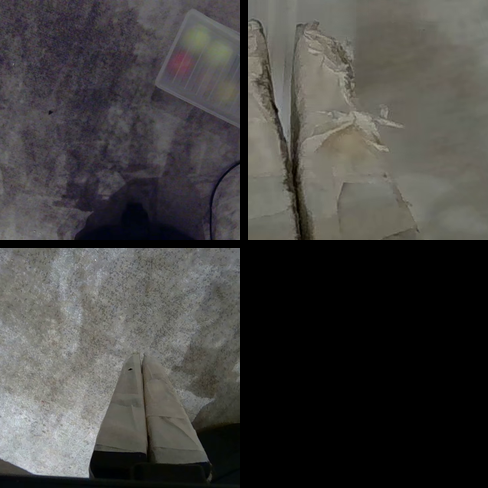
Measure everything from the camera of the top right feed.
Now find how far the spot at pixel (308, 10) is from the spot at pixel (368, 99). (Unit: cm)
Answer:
5.2 centimetres
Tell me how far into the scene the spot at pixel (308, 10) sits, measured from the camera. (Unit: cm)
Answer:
19.7 centimetres
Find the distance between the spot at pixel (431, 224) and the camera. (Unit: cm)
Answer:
27.6 centimetres
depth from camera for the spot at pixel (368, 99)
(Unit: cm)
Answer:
22.8 centimetres
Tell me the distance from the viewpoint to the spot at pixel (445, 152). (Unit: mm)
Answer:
247 millimetres
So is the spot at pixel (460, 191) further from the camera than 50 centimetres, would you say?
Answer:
No
